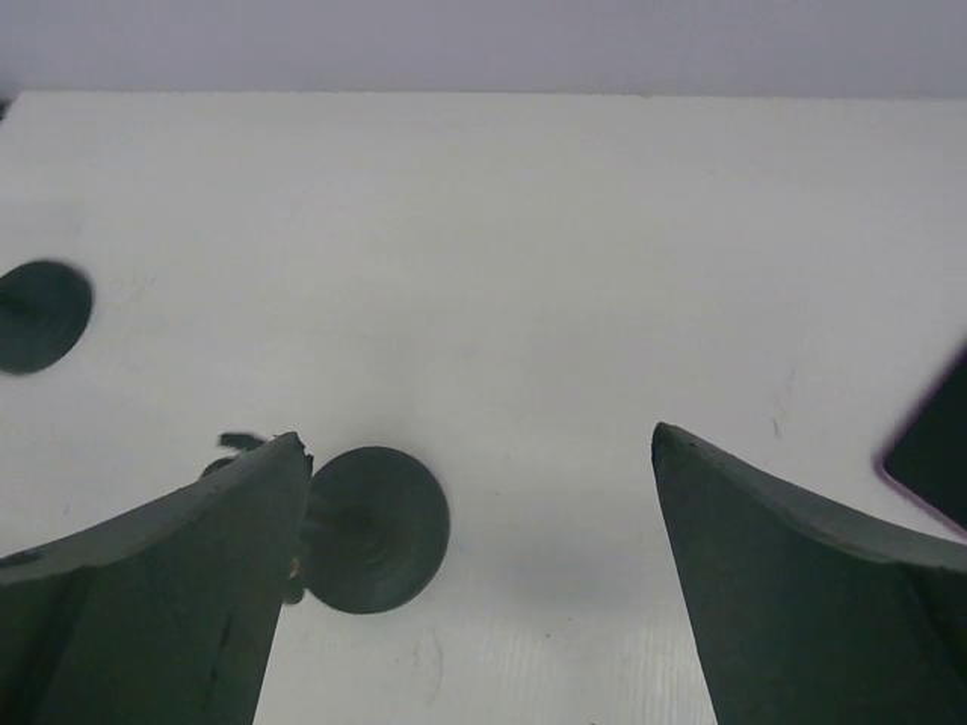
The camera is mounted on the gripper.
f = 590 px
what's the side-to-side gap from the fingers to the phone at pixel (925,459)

Right 27.1 centimetres.

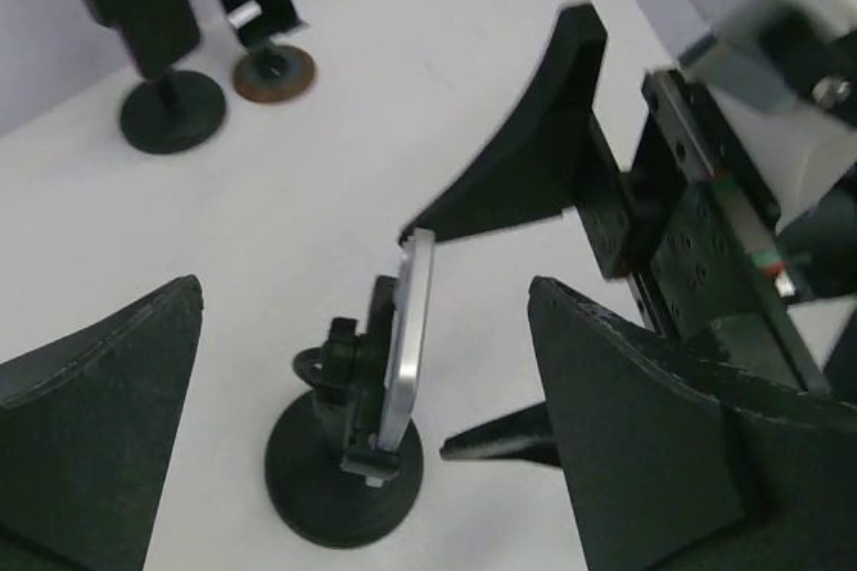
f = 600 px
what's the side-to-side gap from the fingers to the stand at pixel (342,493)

Left 1.8 centimetres.

